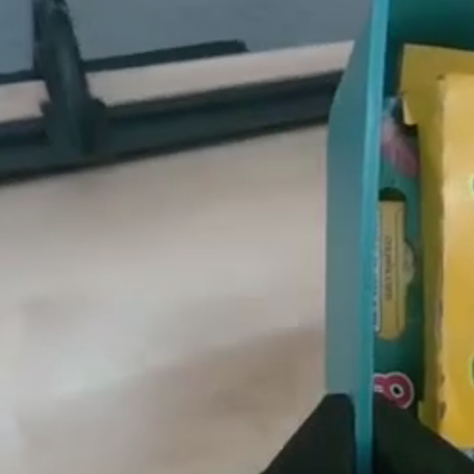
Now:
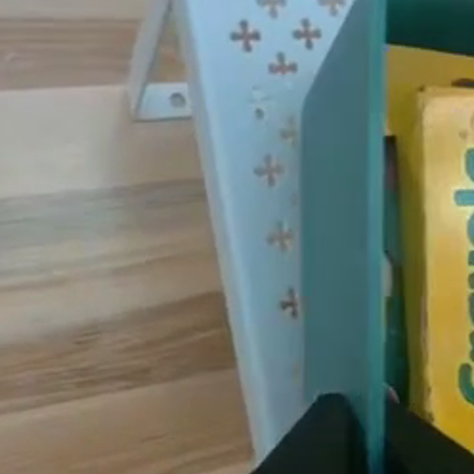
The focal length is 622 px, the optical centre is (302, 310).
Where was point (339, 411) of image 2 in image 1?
on the gripper
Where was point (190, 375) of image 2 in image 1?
out of view
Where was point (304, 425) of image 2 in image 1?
on the gripper
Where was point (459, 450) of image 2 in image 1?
on the gripper
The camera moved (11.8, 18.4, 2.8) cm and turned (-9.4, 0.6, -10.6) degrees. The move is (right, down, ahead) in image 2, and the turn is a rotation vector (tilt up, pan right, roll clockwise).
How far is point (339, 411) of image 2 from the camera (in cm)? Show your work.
Same point in image 1: it moves with the camera, so can't triangulate
Depth ≈ 9.6 cm
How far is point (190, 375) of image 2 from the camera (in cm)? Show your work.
Same point in image 1: out of view, so can't triangulate
Depth ≈ 28.3 cm
